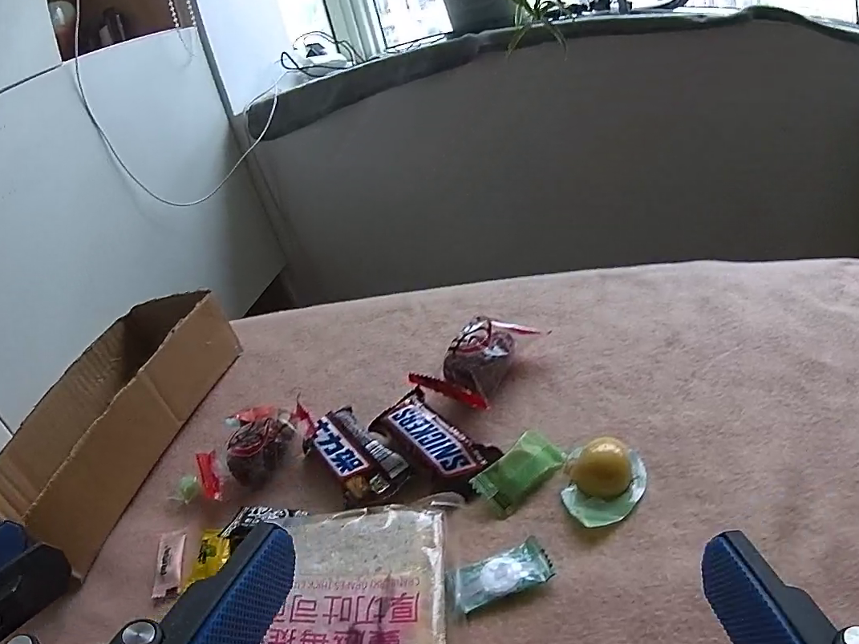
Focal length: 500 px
From where this photo was taken, how far away is the cardboard box located at (74, 464)? Use centimeters. Roughly is fine. Don't use digits.
Twenty-three centimetres.
will need to grip the yellow ball sweet, how wide is it
Use centimeters. Roughly is fine. Don't use digits.
Three centimetres.
